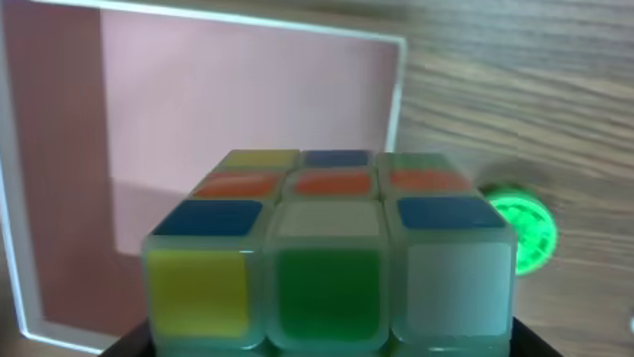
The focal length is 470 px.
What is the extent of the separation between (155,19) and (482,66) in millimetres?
198

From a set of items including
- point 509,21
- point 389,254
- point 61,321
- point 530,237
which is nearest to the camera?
point 389,254

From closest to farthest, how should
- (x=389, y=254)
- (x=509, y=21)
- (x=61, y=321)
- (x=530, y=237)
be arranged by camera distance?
(x=389, y=254)
(x=509, y=21)
(x=530, y=237)
(x=61, y=321)

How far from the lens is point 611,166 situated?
0.887ft

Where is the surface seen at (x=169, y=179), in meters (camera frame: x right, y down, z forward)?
(-0.102, 0.000, 0.328)

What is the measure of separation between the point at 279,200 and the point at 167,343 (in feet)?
0.099

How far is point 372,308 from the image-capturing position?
71mm

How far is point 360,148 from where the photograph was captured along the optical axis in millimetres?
294

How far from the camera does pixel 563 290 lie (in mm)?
306

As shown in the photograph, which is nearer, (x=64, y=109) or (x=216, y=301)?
(x=216, y=301)

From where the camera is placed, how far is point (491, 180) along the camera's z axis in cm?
28.7

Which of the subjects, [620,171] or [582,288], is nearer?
[620,171]

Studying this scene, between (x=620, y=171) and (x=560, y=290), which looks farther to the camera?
(x=560, y=290)

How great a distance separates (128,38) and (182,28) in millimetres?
37

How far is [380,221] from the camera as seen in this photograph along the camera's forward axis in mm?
77

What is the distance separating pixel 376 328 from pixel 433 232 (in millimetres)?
17

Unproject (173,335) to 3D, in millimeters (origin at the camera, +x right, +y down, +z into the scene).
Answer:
(-22, 24, 75)

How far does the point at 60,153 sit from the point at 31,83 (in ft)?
0.163

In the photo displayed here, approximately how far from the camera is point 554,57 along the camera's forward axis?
25.4 cm

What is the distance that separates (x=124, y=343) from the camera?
0.248 feet

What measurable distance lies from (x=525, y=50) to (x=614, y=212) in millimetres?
115

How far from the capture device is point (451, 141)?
0.926 ft

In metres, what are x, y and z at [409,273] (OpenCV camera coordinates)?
(0.014, 0.014, 0.070)
